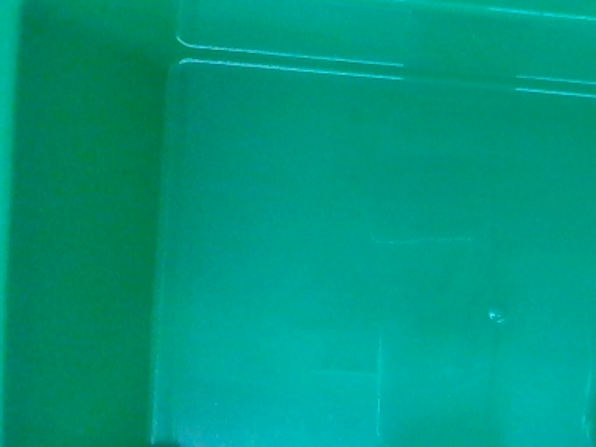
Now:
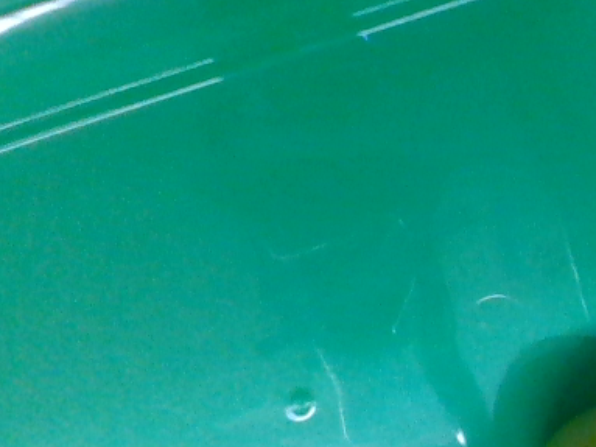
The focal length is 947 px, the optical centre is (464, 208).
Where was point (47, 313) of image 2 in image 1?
[376, 191]
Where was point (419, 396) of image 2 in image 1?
[569, 346]
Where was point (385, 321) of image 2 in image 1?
[570, 288]
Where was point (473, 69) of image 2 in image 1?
out of view
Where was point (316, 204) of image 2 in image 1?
[562, 195]
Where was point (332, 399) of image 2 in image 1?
[515, 323]
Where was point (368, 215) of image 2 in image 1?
[590, 216]
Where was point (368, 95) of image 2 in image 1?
out of view
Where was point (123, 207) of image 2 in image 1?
[449, 147]
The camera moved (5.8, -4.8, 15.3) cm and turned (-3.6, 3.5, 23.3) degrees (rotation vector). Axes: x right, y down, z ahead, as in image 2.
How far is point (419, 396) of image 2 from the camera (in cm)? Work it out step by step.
In image 1: (569, 346)
Lens distortion: small
With the camera's turn undone = (569, 346) rotated by (3.6, -3.5, -23.3) degrees = (545, 246)
Disparity in y = 246 - 396 = -150 px
Pixels from centre = 246 - 208 = 38 px
Depth = (focal length * move down - pixels from centre * move ahead) / disparity = (947 * (-4.8) - 38 * 15.3) / (-150) = (-4545.6 - 581.4) / (-150) = -5127 / (-150) = 34.2 cm
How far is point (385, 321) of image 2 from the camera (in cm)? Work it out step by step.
In image 1: (570, 288)
Lens distortion: small
With the camera's turn undone = (570, 288) rotated by (3.6, -3.5, -23.3) degrees = (524, 193)
Disparity in x = 524 - 385 = 139 px
Pixels from centre = 524 - 464 = 60 px
Depth = (focal length * move right - pixels from centre * move ahead) / disparity = (947 * 5.8 - 60 * 15.3) / 139 = (5492.6 - 918) / 139 = 4574.6 / 139 = 32.9 cm
